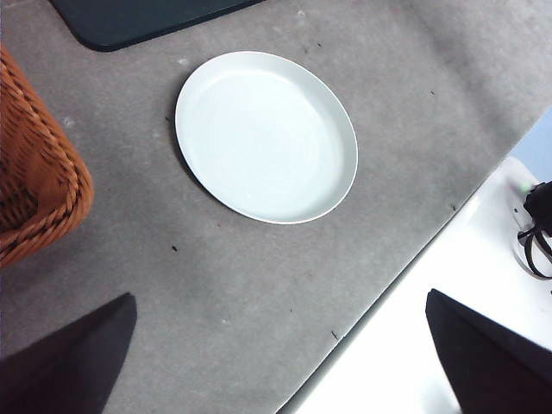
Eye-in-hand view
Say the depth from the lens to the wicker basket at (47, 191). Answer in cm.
Roughly 27.4 cm.
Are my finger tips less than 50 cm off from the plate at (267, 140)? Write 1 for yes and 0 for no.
1
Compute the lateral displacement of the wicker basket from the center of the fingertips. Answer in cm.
16.5 cm left, more or less.
